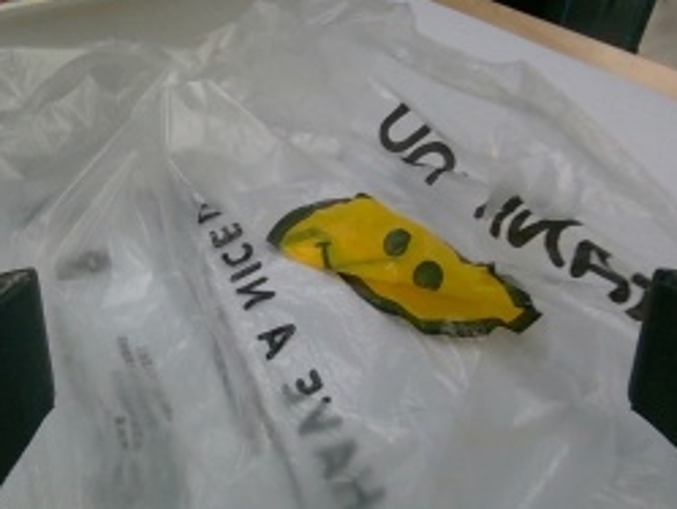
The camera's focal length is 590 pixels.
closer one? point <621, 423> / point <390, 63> point <621, 423>
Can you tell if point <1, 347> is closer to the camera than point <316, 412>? yes
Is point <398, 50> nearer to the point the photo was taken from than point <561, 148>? no
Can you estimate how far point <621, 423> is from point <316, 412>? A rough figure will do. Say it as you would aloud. nine centimetres
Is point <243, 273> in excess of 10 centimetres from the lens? yes
